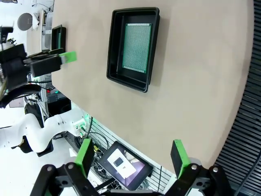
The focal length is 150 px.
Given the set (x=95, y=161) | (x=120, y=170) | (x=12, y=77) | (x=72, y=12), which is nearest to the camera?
(x=12, y=77)

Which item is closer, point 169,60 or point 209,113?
point 209,113

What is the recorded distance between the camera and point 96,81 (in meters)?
0.496

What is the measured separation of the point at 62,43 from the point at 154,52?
0.489m

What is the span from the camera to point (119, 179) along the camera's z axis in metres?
0.598

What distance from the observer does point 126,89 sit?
16.05 inches

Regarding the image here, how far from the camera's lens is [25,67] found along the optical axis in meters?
0.229

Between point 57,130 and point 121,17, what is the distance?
719 mm

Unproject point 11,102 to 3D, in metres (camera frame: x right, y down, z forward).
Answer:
(-2.366, 0.007, 2.232)

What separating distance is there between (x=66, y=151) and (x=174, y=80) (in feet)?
10.837

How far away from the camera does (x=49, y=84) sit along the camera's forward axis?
1.728 metres

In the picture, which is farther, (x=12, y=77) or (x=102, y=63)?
(x=102, y=63)

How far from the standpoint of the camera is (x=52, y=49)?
26.03 inches

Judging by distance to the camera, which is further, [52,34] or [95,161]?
[95,161]

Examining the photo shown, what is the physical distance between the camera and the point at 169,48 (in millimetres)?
290

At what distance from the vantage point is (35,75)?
0.227 metres

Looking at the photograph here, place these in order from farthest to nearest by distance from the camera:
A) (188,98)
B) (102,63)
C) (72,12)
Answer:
1. (72,12)
2. (102,63)
3. (188,98)

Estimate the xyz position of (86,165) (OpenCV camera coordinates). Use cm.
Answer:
(-3.5, 5.1, 10.8)

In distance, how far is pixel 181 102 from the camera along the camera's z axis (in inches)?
11.92

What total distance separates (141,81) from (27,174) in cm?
294.9

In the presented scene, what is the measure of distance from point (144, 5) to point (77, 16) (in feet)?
1.107

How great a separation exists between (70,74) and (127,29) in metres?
0.387

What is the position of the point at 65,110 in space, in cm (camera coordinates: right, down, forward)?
(-132.8, 17.5, 279.5)
